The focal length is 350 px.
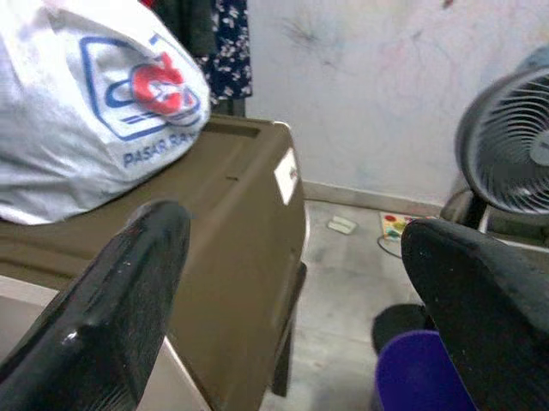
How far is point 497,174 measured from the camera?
0.649 m

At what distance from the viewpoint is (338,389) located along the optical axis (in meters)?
0.927

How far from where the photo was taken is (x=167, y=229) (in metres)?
0.082

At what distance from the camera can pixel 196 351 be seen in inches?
10.35

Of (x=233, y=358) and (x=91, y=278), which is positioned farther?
(x=233, y=358)

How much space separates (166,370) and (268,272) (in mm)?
179

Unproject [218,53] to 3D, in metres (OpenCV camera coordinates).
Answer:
(-0.196, -0.510, 1.154)

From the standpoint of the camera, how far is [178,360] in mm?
245

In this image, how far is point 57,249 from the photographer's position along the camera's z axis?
28.1 centimetres

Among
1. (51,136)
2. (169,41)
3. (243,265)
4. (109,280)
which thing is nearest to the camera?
(109,280)

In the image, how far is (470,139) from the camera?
0.631 meters

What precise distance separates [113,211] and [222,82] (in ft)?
3.232

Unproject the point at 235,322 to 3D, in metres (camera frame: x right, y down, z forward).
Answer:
(-0.039, 0.108, 0.325)

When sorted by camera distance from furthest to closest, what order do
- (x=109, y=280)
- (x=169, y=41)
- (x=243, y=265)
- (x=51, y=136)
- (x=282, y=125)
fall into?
(x=282, y=125), (x=169, y=41), (x=243, y=265), (x=51, y=136), (x=109, y=280)

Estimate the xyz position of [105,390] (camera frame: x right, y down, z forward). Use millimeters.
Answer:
(-30, 32, 60)

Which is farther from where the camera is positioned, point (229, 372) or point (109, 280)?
point (229, 372)

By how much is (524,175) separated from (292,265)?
473 mm

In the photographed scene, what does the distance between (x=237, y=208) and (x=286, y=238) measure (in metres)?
0.154

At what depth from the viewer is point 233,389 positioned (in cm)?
31.4

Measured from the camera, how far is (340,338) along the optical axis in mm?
1055

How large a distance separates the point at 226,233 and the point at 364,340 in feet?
2.904

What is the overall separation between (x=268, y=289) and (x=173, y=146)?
202 mm

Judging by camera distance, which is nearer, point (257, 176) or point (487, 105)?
point (257, 176)
